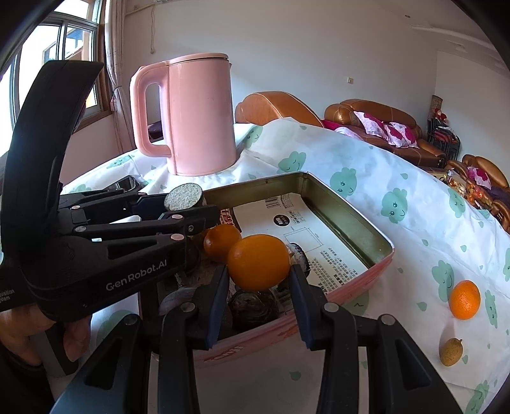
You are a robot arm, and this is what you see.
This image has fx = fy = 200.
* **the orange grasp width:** 3.6 cm
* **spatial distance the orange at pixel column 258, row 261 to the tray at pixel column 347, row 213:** 12.4 cm
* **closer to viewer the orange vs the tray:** The orange
